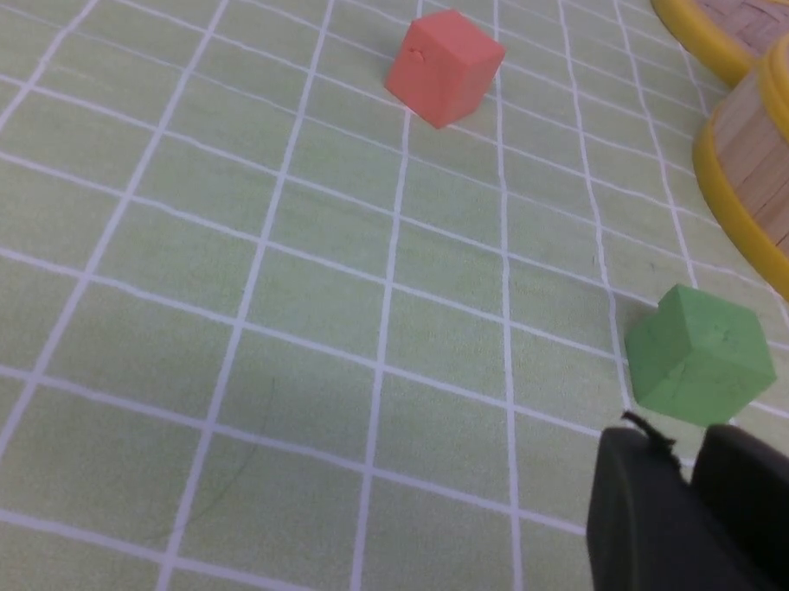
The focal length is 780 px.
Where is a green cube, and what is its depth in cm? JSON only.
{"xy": [699, 354], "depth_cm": 27.2}
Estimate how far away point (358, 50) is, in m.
0.39
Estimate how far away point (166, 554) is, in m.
0.19
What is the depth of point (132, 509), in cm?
19.8
